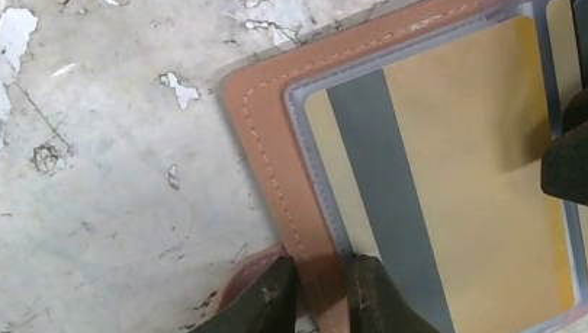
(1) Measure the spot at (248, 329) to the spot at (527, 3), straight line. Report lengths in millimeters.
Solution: About 95 millimeters
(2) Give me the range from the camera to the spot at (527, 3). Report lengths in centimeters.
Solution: About 13.8 centimeters
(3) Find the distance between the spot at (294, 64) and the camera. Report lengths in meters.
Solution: About 0.134 meters
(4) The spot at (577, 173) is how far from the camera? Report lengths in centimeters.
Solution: About 12.8 centimeters
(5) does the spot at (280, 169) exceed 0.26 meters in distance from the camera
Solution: No
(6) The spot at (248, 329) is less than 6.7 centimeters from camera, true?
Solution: No
